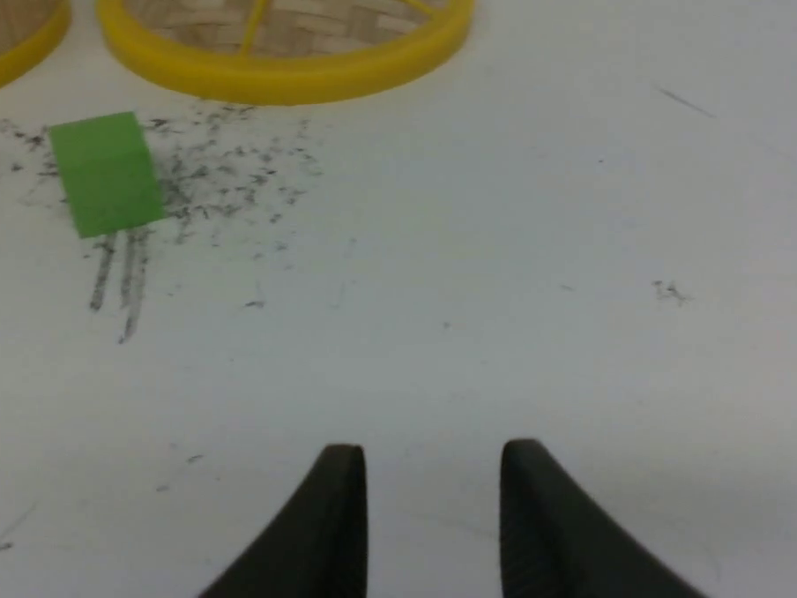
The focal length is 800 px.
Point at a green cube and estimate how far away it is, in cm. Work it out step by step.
Position in the image: (101, 151)
Edge pixels: (92, 118), (122, 228)
Apparent size = √((122 − 92)² + (228 − 118)²) = 114 px
Real size ≈ 4.7 cm
Distance = focal length × real size ÷ apparent size = 800 × 4.7 ÷ 114 = 33.0 cm
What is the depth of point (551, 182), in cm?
37.7
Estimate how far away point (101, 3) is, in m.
0.469
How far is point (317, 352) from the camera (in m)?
0.294
